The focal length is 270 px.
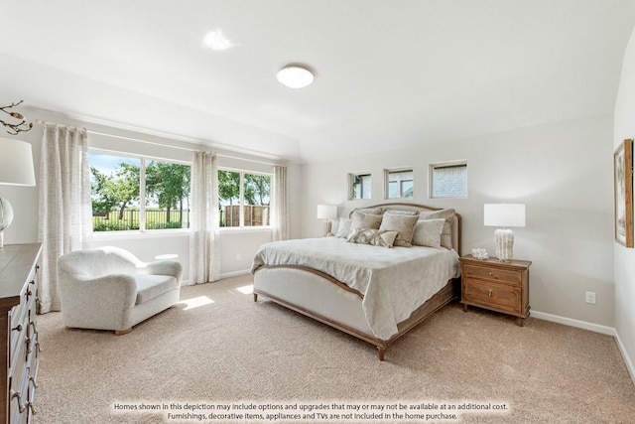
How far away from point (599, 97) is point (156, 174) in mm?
5653

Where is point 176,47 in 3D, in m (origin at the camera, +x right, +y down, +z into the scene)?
(-1.24, -1.44, 2.33)

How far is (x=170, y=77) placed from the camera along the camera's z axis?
2.86 m

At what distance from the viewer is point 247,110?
3803mm

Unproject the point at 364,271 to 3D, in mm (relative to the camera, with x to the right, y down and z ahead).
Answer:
(413, 521, 2332)

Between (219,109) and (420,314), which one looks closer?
(420,314)

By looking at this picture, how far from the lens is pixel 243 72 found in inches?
110

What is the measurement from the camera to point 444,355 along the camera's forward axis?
89.6 inches

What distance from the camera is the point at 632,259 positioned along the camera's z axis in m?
2.01

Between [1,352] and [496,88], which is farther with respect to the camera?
[496,88]

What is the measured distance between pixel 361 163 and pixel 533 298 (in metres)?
3.18

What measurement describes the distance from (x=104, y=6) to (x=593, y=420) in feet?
13.7

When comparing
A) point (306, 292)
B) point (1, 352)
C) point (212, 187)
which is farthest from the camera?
point (212, 187)

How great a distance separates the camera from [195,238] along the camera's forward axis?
14.5 feet

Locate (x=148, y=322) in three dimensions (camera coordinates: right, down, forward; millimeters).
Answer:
(-1842, 1199, 2900)

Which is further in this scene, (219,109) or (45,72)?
(219,109)

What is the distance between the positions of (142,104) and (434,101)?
3.70 m

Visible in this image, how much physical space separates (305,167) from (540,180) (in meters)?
4.17

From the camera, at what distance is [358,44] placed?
7.48 feet

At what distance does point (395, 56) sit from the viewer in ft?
7.99

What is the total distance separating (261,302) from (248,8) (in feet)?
10.3

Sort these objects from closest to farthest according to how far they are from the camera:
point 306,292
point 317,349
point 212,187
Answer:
point 317,349 < point 306,292 < point 212,187

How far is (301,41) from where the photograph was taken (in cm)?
226
